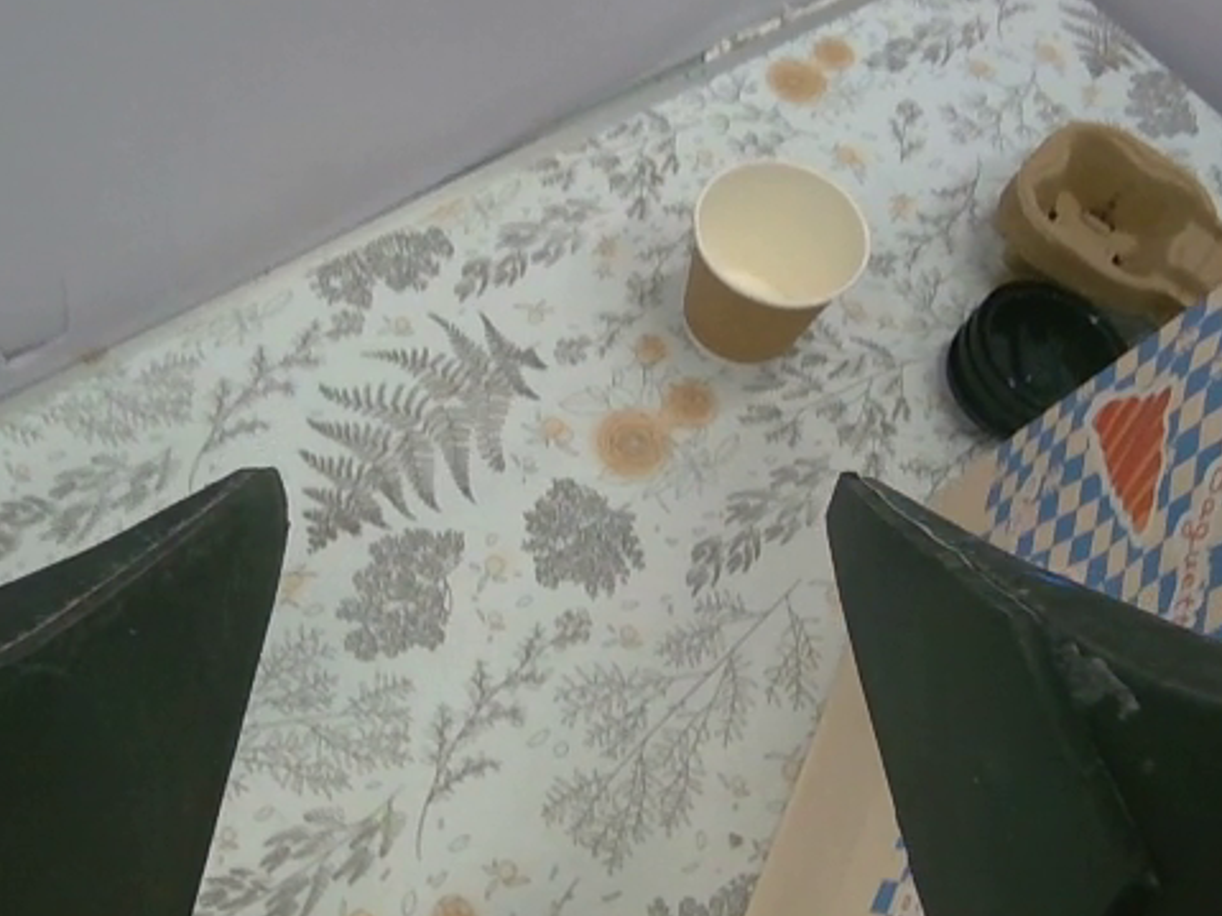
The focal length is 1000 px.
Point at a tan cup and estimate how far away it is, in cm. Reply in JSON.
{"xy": [781, 241], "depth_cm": 53.6}
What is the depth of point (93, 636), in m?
0.090
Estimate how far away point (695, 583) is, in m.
0.497
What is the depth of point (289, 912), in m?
0.414
